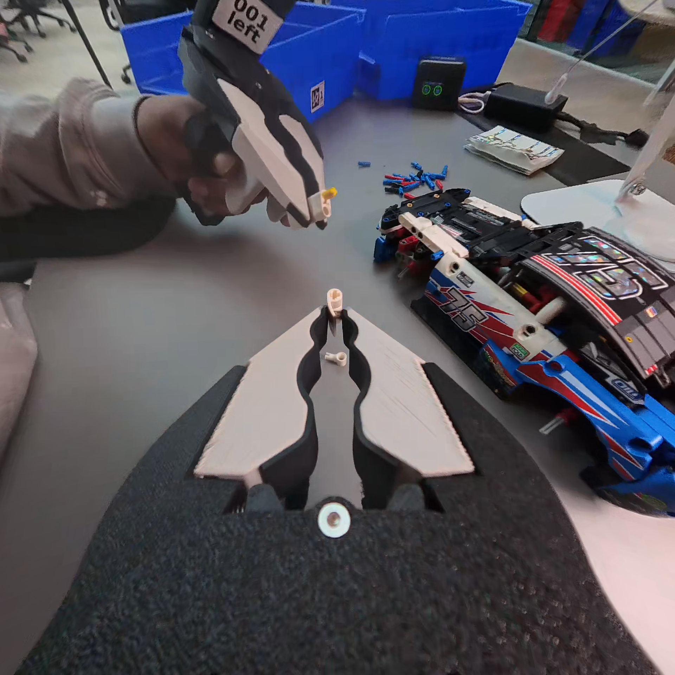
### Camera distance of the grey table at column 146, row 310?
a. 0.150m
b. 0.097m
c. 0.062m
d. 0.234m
d

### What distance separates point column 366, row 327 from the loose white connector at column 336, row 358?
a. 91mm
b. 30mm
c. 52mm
a

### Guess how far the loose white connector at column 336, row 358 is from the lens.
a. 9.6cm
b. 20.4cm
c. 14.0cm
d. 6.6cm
b

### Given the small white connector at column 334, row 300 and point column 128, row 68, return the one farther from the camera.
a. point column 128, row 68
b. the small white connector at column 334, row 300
a

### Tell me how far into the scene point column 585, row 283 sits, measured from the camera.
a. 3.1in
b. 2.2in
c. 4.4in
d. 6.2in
d

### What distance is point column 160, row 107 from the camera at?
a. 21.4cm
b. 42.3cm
a

